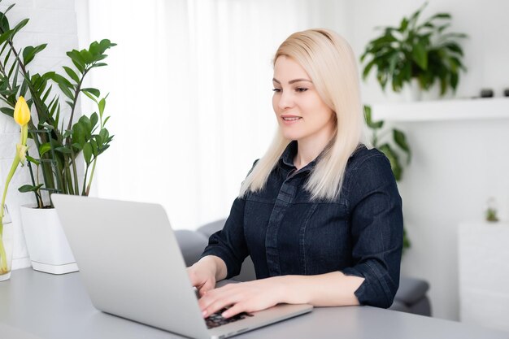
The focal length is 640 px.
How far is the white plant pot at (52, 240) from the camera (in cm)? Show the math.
Endpoints: (38, 208), (56, 274)
Actual size ≈ 21.6 cm
Size in the image = √((56 - 38)² + (274 - 208)²) = 68 px
Depth = focal length · actual size / size in the image = 640 · 21.6 / 68 = 203.3 cm
